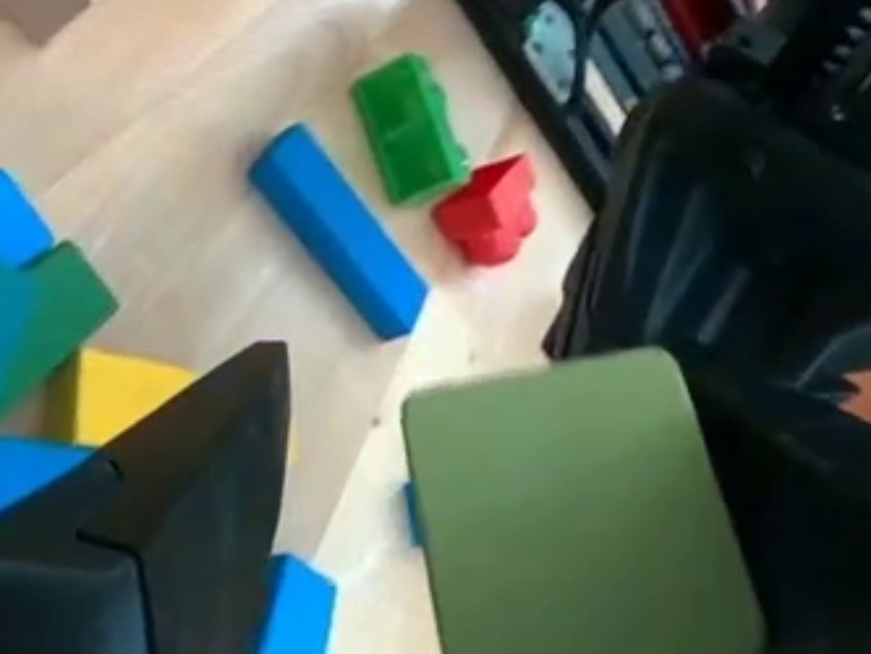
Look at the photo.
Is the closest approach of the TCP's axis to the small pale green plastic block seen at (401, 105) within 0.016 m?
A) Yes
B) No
B)

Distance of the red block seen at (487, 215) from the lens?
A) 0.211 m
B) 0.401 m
B)

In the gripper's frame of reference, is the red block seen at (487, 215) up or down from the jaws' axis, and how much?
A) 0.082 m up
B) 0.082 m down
B)

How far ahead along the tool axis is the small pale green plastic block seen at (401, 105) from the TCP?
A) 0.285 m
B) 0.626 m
A)

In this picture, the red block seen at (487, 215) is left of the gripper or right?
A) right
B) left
A)

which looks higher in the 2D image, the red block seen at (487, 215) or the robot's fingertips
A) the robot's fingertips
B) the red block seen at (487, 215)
B)

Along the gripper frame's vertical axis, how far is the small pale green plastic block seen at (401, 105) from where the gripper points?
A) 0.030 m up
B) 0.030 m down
B)

